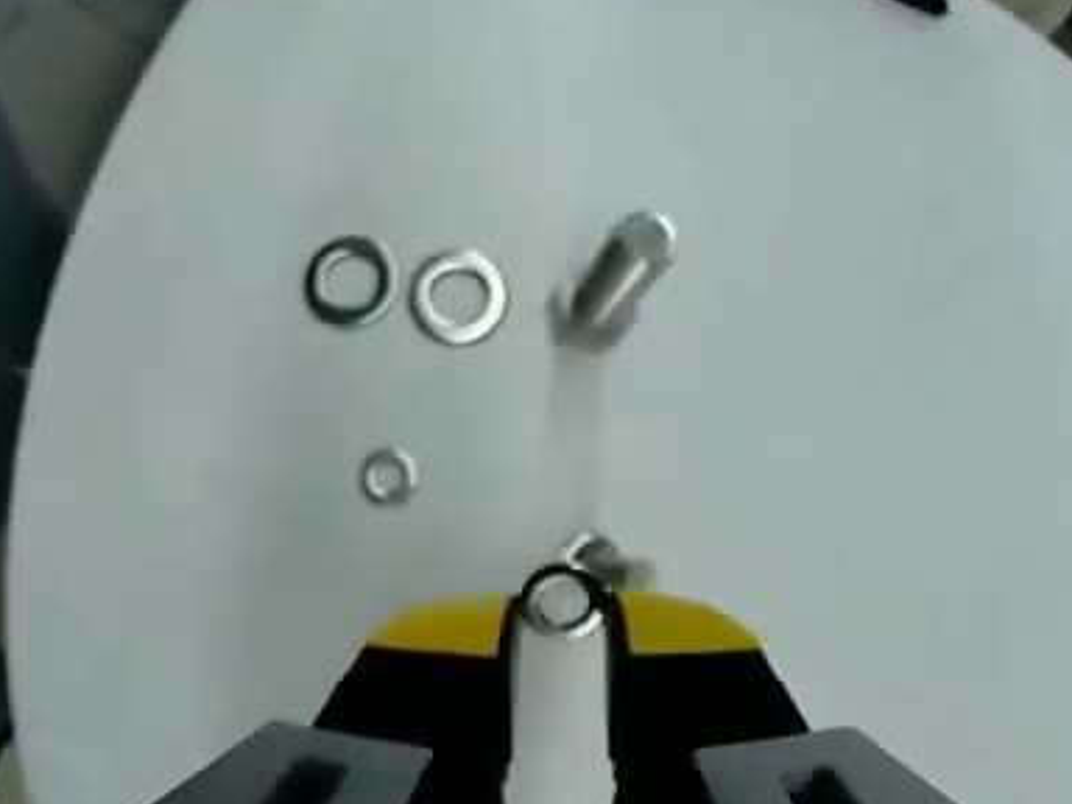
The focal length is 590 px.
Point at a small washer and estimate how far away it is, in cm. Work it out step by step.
Location: (462, 261)
Edge pixels: (425, 263), (492, 330)
Size in the image = √((492 - 425)² + (330 - 263)²) = 95 px
Physical size ≈ 3.6 cm
Distance = focal length · physical size / size in the image = 590 · 3.6 / 95 = 22.4 cm
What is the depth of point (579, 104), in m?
0.25
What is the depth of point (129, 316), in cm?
19.0
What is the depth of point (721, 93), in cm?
27.3
